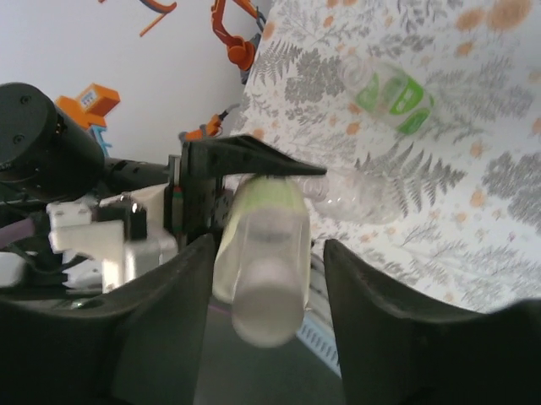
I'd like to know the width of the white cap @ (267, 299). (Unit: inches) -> 1.1
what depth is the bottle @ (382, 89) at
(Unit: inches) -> 14.0
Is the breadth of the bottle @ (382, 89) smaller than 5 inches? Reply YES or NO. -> YES
